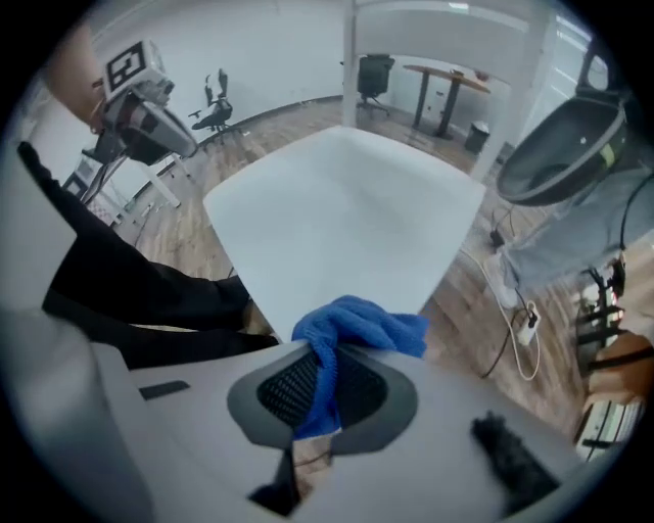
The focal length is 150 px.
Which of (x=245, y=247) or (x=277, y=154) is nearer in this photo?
(x=245, y=247)

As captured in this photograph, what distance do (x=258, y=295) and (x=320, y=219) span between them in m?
0.115

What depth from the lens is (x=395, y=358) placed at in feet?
0.244

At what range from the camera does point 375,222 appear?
174mm

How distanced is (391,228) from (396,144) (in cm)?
24.3

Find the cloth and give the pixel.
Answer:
(352, 328)

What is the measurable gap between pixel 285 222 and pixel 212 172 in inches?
70.85

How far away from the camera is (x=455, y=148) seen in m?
1.136

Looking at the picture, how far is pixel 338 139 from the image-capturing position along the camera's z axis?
29.0 centimetres

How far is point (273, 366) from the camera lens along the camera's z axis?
0.069 metres

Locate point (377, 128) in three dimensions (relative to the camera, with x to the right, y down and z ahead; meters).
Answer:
(0.536, -1.512, 1.350)

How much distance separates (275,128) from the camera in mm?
1600

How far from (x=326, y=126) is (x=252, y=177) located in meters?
1.847

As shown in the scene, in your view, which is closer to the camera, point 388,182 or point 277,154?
point 388,182

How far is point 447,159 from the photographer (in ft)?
3.293

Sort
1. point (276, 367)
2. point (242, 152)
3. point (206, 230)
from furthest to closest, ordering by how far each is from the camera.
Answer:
point (242, 152) → point (206, 230) → point (276, 367)

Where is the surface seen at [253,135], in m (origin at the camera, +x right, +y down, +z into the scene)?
(-1.007, -1.708, 1.577)

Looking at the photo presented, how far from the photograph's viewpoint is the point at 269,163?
0.269 m
